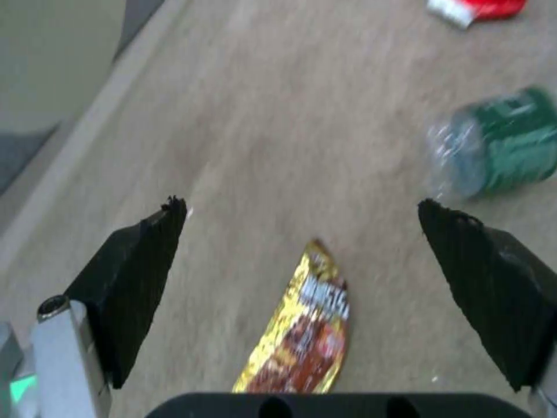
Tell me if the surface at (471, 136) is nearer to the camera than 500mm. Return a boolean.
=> True
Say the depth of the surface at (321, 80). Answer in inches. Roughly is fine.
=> Looks like 16in.
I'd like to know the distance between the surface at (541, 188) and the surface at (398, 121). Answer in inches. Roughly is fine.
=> ~6in
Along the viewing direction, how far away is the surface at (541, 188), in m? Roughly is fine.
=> It's roughly 0.25m from the lens.
